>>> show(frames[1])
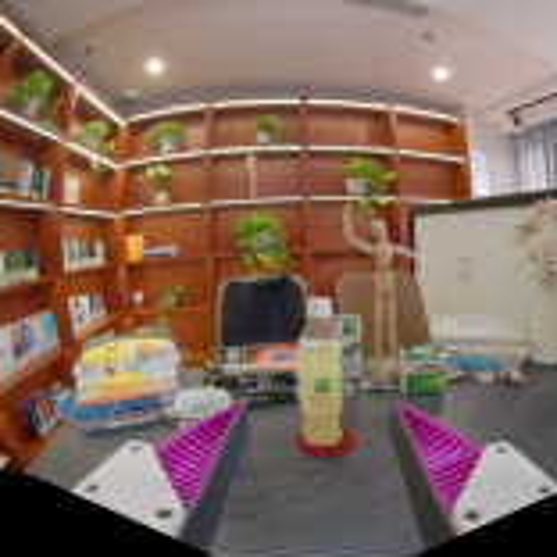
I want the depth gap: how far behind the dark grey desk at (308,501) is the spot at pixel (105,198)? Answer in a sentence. Measured from the camera, the spot at pixel (105,198) sits behind the dark grey desk at (308,501) by 223 centimeters.
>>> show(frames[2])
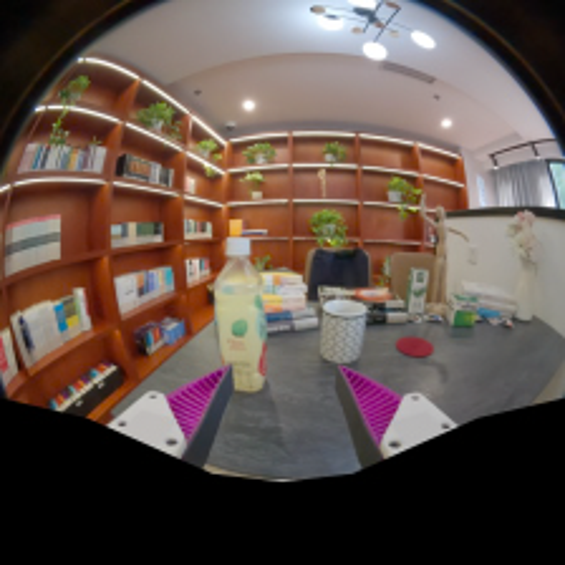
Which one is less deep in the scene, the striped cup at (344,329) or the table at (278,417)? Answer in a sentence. Weighing the striped cup at (344,329) against the table at (278,417) for camera distance, the nearer is the table.
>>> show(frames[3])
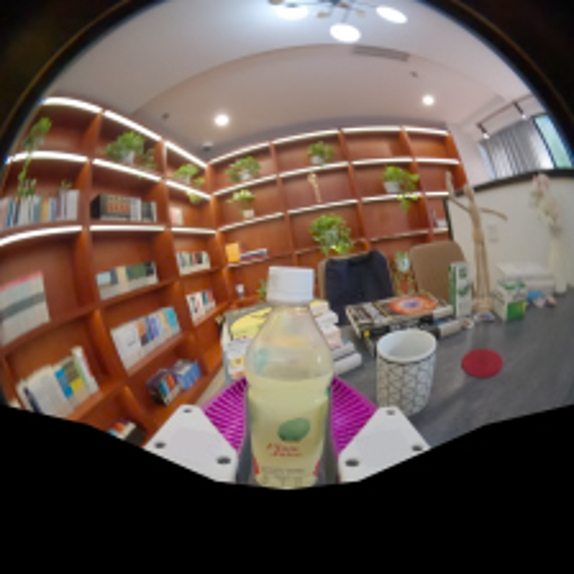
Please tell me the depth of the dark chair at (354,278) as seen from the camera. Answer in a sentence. The image puts the dark chair at (354,278) at a depth of 104 centimeters.
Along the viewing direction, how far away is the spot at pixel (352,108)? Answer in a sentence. From the viewpoint of this photo, the spot at pixel (352,108) is 182 centimeters away.
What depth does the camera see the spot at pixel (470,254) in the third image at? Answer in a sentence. The camera's distance to the spot at pixel (470,254) in the third image comes out to 102 centimeters.
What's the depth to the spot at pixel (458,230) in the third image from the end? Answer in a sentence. Relative to the camera, the spot at pixel (458,230) in the third image from the end sits at a depth of 111 centimeters.
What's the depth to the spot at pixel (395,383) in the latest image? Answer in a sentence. The image puts the spot at pixel (395,383) in the latest image at a depth of 22 centimeters.
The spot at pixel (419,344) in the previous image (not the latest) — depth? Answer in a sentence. The z-distance from the camera to the spot at pixel (419,344) in the previous image (not the latest) is 39 centimeters.
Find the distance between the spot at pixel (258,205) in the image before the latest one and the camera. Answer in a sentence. Seen from the camera, the spot at pixel (258,205) in the image before the latest one lies at a depth of 265 centimeters.
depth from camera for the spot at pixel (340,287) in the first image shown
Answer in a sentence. Along the camera's viewing axis, the spot at pixel (340,287) in the first image shown is 123 centimeters out.
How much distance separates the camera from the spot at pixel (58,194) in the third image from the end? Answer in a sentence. From the lens, the spot at pixel (58,194) in the third image from the end is about 154 centimeters away.
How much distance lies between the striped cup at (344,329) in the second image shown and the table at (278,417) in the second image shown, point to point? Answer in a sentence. The distance of the striped cup at (344,329) in the second image shown from the table at (278,417) in the second image shown is about 18 centimeters.
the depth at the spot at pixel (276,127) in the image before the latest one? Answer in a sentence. The estimated depth of the spot at pixel (276,127) in the image before the latest one from the camera is 228 centimeters.
